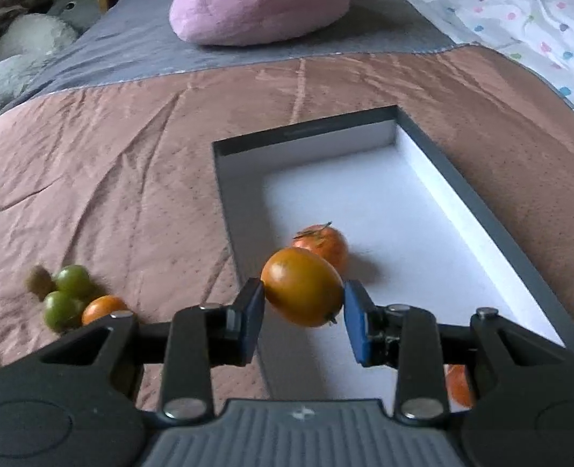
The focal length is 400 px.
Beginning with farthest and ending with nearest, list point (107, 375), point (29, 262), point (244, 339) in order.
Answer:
point (29, 262)
point (244, 339)
point (107, 375)

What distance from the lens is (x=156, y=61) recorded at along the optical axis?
1.907 feet

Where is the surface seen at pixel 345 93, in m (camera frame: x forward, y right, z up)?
(0.438, 0.066, 0.159)

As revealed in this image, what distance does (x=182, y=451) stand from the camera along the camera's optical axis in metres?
0.05

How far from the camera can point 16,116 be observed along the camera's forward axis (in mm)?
477

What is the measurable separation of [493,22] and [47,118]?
0.74m

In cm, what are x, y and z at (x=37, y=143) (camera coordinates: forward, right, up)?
(42.9, -31.8, 10.5)

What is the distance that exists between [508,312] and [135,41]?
2.444 ft

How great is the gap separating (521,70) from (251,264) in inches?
18.22

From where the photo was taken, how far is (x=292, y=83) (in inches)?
18.18

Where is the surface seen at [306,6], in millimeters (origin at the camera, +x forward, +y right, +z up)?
(535, 27, 340)

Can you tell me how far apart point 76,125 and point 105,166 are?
0.12m

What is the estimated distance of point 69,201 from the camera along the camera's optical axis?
0.36m

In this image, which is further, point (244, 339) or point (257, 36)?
point (257, 36)

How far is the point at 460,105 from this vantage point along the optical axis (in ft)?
1.33

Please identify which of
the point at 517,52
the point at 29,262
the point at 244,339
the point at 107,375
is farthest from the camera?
the point at 517,52

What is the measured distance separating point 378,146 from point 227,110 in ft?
0.59

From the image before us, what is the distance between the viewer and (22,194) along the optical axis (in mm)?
371

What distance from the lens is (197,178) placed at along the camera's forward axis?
1.207ft

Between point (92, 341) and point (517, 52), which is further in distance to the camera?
point (517, 52)

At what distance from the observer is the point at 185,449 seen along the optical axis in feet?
0.18

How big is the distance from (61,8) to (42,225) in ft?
4.68

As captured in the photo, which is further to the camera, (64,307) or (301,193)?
(301,193)
